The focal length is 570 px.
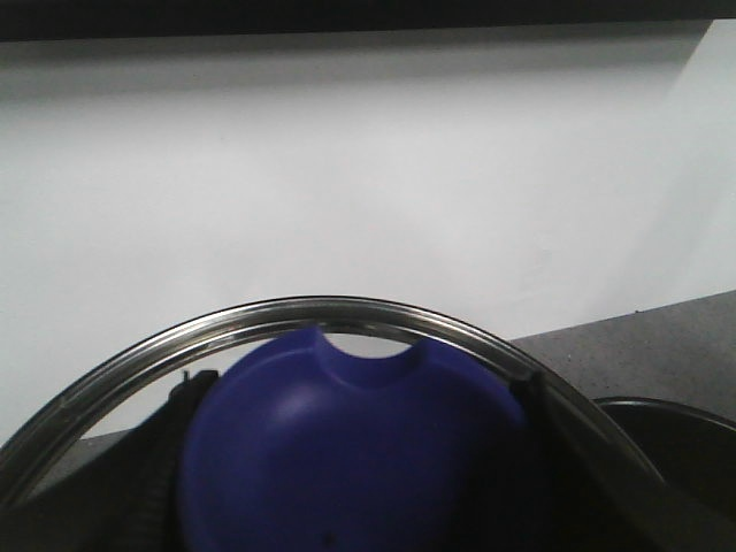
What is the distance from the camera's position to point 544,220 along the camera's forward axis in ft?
1.583

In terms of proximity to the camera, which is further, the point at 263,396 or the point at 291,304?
the point at 291,304

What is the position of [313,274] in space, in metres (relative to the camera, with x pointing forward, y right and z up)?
(0.428, -0.042, -0.016)

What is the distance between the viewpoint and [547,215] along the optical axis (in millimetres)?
481

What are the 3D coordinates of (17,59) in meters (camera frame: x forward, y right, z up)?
(0.286, -0.176, 0.097)

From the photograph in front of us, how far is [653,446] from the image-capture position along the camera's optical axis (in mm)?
328

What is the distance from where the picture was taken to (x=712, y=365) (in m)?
0.538

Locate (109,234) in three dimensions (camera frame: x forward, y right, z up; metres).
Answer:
(0.353, -0.160, 0.012)

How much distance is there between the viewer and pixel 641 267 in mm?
564

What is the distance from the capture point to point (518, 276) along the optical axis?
0.509 m

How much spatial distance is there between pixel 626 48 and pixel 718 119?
0.135 metres

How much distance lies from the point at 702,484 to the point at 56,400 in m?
0.363

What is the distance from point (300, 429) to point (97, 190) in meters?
0.289

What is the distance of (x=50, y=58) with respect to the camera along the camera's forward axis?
29.1 centimetres

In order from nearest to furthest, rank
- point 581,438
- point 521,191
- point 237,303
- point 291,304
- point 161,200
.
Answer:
point 581,438 → point 291,304 → point 161,200 → point 237,303 → point 521,191

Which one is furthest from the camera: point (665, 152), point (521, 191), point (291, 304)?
point (665, 152)

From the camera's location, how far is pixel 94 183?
0.333m

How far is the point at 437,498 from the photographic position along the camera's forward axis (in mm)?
94

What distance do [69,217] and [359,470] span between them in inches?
12.04

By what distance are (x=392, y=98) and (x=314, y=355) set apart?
298 mm

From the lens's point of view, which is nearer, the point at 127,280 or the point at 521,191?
the point at 127,280

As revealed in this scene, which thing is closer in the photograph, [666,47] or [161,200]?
[161,200]

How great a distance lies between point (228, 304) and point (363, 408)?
33.2cm
